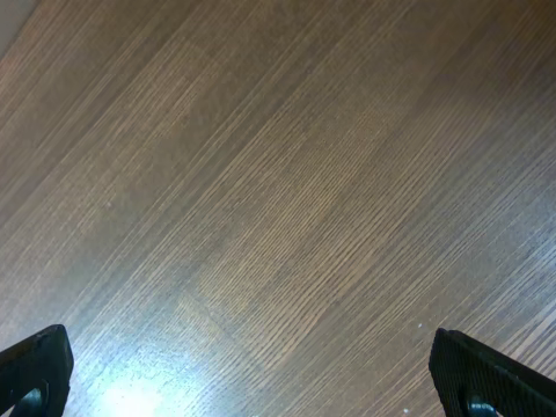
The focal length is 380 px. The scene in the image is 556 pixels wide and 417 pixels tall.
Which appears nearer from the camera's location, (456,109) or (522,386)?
(522,386)

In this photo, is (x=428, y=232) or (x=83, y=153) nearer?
(x=428, y=232)

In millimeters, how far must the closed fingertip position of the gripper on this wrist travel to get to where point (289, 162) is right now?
229

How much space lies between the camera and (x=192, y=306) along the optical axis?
31.9 cm

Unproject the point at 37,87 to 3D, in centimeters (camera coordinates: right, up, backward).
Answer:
(-22.9, 11.6, -34.5)

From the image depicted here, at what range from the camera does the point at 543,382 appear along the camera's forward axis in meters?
0.068

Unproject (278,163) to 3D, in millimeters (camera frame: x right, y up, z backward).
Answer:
(0, 37, -313)

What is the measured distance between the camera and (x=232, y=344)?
0.314 m

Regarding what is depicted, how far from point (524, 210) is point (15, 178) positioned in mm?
440

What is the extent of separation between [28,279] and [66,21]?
24.7 cm

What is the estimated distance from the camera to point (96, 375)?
1.079ft

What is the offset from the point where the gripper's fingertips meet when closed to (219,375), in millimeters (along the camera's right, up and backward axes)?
(-45, -107, -219)

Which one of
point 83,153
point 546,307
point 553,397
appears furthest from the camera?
point 83,153

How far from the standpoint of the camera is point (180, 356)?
1.048 ft

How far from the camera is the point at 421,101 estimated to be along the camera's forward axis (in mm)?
300

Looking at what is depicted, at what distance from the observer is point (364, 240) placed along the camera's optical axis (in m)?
0.302

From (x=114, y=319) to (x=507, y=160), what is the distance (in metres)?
0.350

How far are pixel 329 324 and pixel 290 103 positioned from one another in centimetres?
18.4

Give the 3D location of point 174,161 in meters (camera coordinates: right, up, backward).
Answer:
(-0.091, 0.041, -0.325)

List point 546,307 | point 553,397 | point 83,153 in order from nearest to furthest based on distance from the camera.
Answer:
point 553,397, point 546,307, point 83,153

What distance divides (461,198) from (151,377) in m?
0.296

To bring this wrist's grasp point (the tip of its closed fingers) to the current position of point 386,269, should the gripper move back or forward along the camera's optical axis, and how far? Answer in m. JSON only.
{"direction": "forward", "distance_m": 0.204}

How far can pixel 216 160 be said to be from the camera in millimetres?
320

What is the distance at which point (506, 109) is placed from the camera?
0.292 meters

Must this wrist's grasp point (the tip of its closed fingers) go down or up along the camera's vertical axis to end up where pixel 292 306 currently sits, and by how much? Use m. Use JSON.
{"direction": "down", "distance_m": 0.045}

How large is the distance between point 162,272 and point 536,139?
1.035 feet
